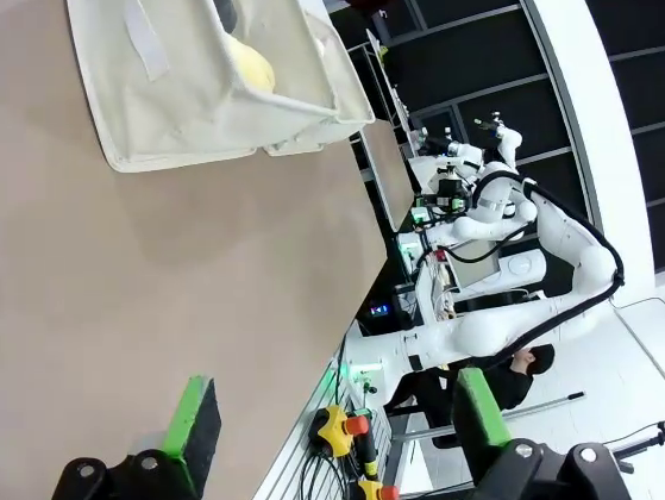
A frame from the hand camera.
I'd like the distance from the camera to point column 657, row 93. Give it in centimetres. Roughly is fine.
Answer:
Estimated at 321 centimetres.
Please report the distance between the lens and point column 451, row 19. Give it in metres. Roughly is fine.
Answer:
Point column 451, row 19 sits about 3.79 metres away.
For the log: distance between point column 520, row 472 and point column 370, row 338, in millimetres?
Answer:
Roughly 1011 millimetres in a straight line.
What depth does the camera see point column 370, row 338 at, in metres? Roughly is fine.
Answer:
Maybe 1.08 metres.
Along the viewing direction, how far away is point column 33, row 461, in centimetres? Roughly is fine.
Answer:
About 18 centimetres.
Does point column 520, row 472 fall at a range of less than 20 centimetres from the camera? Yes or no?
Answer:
Yes.
